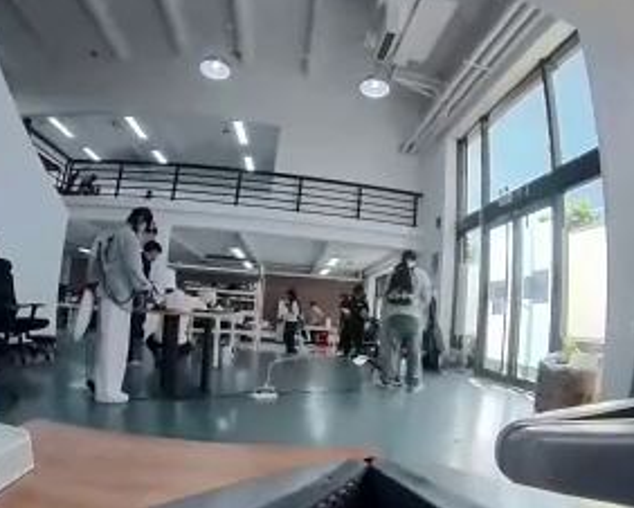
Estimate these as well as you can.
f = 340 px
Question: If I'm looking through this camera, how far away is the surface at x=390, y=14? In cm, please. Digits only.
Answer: 446.9

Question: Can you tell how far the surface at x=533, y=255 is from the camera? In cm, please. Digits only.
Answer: 398.1

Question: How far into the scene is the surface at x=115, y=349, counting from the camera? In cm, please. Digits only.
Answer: 247.2

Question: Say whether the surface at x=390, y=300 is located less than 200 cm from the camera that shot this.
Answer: No

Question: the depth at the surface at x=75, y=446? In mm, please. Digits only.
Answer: 685

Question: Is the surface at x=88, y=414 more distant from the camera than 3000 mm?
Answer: No

